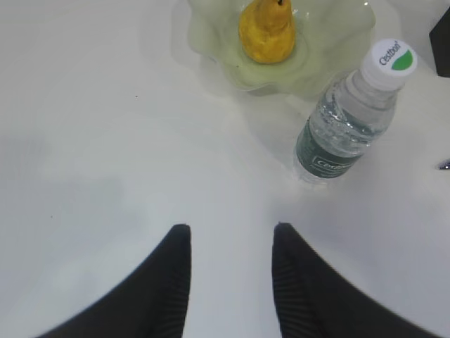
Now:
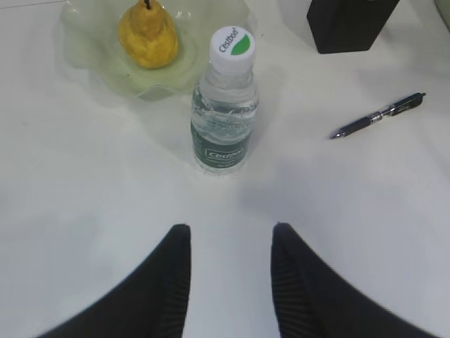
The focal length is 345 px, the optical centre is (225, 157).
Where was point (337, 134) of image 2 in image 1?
[446, 167]
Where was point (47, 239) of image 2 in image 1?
[142, 210]
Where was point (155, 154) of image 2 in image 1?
[252, 149]
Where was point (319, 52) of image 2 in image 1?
[438, 74]
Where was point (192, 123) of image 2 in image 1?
[309, 128]
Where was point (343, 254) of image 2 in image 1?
[434, 295]
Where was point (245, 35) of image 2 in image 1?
[407, 51]
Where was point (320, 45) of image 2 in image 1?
[440, 68]
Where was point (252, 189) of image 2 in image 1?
[346, 205]
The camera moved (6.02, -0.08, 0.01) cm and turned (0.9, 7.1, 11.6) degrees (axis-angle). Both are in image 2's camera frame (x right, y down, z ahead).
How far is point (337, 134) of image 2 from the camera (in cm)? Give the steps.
In image 1: (446, 167)
Lens distortion: small
Corrected for the turn = (446, 167) rotated by (-0.9, -7.1, -11.6) degrees = (388, 134)
Shift in x = 388 − 337 = 51 px
Pixels from centre = 388 − 225 = 163 px
Depth = (focal length × move right − pixels from centre × move ahead) / shift = (345 × 6.02 − 163 × 0.01) / 51 = (2076.9 − 1.63) / 51 = 2075.27 / 51 = 40.7 cm
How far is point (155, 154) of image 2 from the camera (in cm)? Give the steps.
In image 1: (252, 149)
Lens distortion: small
Corrected for the turn = (252, 149) rotated by (-0.9, -7.1, -11.6) degrees = (208, 153)
Shift in x = 208 − 155 = 53 px
Pixels from centre = 208 − 225 = -17 px
Depth = (focal length × move right − pixels from centre × move ahead) / shift = (345 × 6.02 − (-17) × 0.01) / 53 = (2076.9 − (-0.17)) / 53 = 2077.07 / 53 = 39.2 cm
